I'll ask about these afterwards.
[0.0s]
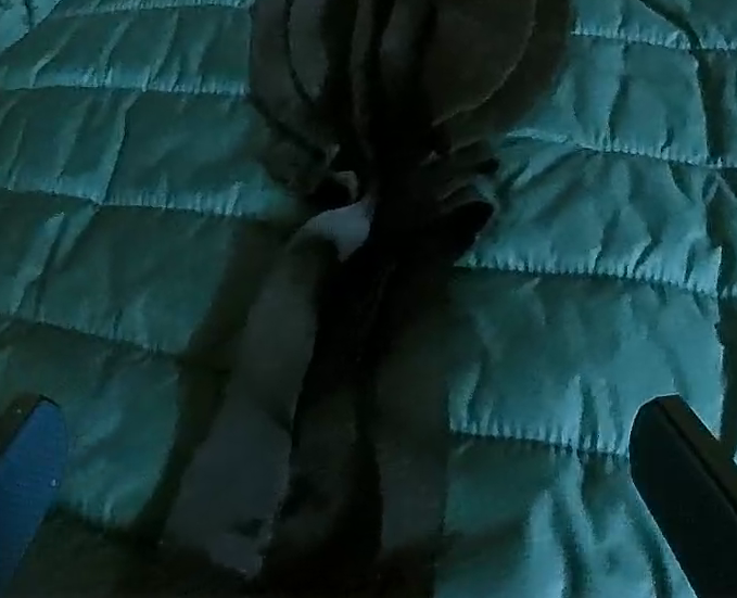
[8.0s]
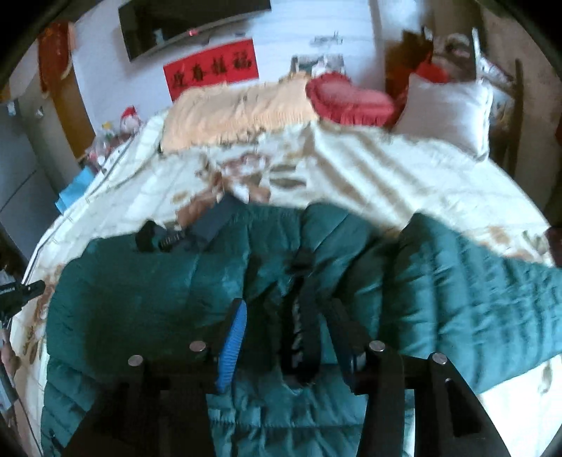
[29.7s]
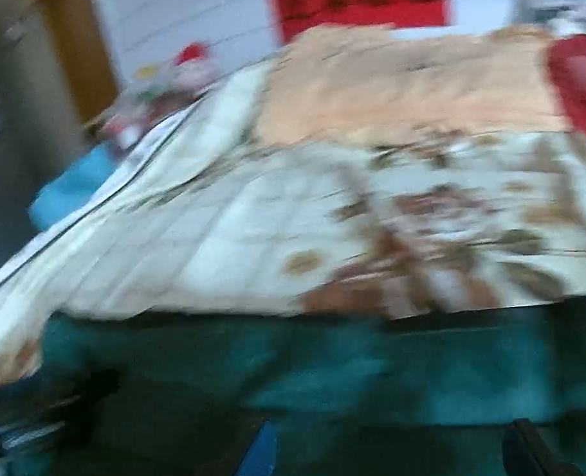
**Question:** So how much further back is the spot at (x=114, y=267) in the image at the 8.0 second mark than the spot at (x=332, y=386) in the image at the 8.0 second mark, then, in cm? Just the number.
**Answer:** 10

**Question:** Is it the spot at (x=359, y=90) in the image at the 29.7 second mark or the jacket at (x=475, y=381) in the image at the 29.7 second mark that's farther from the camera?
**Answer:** spot at (x=359, y=90) in the image at the 29.7 second mark

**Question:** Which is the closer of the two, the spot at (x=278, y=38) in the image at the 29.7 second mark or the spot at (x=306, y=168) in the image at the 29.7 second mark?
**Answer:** spot at (x=306, y=168) in the image at the 29.7 second mark

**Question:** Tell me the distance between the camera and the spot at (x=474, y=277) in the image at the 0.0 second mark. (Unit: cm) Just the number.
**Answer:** 17

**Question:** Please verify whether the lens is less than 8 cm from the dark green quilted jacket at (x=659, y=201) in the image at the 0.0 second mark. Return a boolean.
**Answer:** False

